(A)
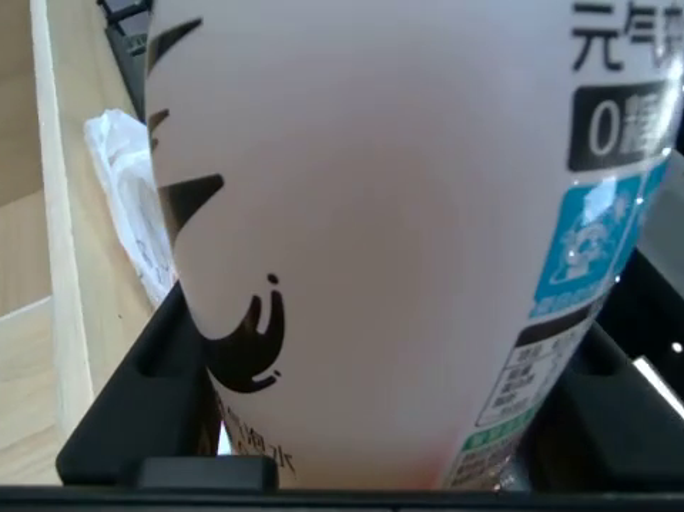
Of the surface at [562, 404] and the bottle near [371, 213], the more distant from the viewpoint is the surface at [562, 404].
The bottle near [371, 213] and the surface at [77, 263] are 33.1 cm apart.
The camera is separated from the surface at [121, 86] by 79.5 cm.
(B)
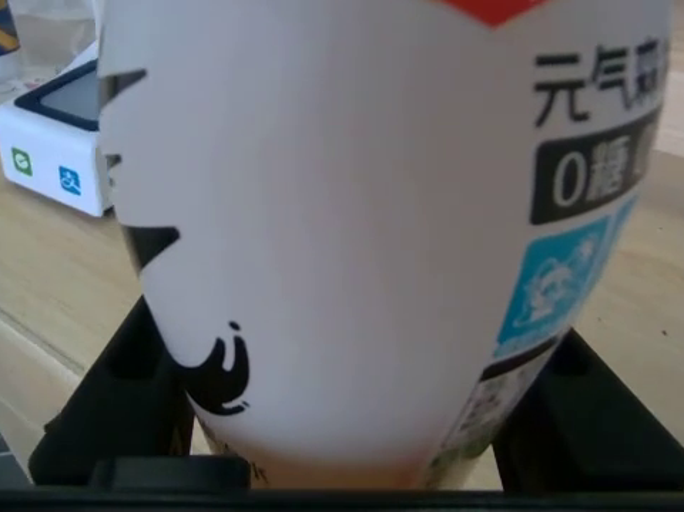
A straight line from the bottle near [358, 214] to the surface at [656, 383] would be 27.3 cm long.
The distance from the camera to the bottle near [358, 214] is 5.3 cm.
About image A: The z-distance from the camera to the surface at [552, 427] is 8.2 cm.
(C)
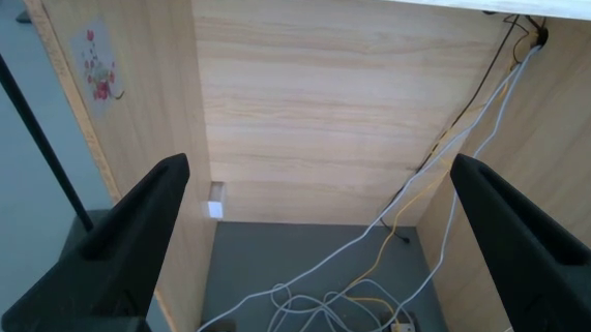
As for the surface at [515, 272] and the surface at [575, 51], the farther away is the surface at [575, 51].
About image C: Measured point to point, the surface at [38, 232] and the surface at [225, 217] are 63.1 cm apart.
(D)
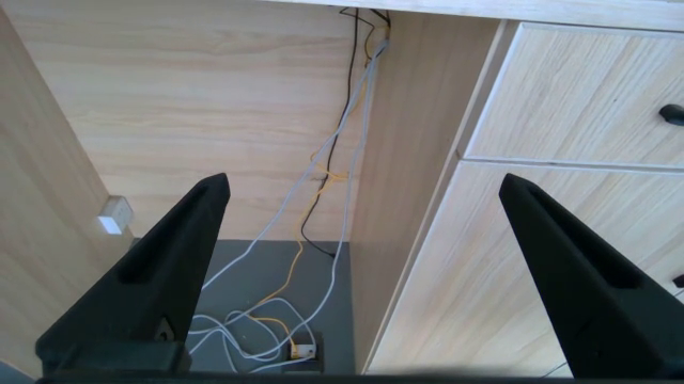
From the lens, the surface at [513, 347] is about 70.1 cm away.
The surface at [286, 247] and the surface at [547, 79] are 97.8 cm apart.
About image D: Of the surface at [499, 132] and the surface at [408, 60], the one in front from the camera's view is the surface at [499, 132].
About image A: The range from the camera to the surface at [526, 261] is 5.6 cm.
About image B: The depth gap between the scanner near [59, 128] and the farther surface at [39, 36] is 23.6 cm.
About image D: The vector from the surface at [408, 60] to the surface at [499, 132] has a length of 24.8 cm.
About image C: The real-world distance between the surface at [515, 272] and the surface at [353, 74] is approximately 76.3 cm.
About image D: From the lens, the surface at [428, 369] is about 78.0 cm away.
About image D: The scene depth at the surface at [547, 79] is 28.0 cm.
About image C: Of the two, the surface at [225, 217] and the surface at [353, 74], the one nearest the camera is the surface at [353, 74].
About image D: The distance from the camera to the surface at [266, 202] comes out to 106.4 cm.
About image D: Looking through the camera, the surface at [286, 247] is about 116.4 cm away.
